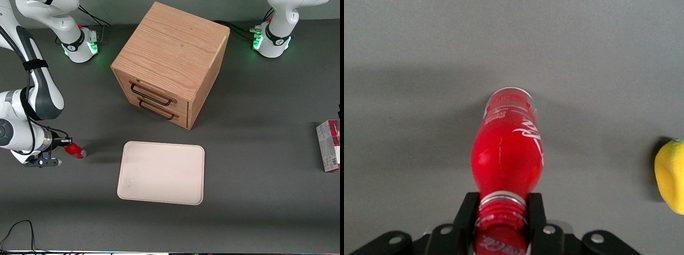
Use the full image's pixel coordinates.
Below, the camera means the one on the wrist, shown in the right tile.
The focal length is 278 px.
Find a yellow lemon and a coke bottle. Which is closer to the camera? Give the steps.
Yellow lemon: at (682, 177), depth ≈ 27.5 cm
Coke bottle: at (506, 153), depth ≈ 16.3 cm
Compare the depths: 16.3 < 27.5
Closer: coke bottle
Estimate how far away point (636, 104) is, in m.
0.29
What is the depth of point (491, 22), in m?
0.26
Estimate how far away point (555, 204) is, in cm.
33.2
